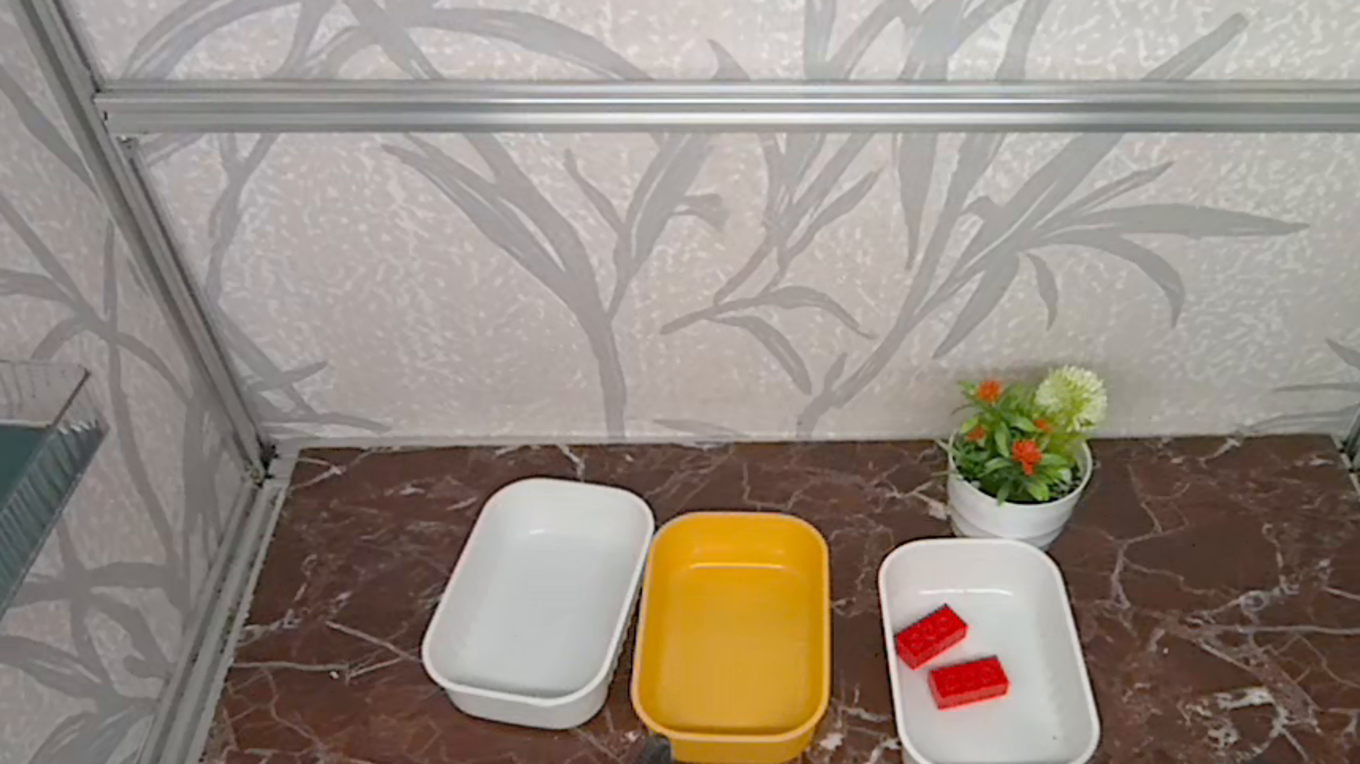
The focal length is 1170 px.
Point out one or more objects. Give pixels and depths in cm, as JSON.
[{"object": "red lego brick", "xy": [918, 644], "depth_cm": 103.9}, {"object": "potted artificial flower plant", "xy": [1015, 466], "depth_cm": 101.4}, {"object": "yellow rectangular bin", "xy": [729, 664], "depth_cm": 104.8}]
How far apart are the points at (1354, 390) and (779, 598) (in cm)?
65.5
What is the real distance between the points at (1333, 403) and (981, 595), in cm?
47.1
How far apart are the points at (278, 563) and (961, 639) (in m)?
0.66
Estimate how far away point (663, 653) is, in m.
1.06
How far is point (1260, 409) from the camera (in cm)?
125.8
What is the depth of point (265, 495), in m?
1.23
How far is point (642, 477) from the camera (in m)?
1.22
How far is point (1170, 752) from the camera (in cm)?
100.4
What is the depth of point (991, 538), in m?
1.07
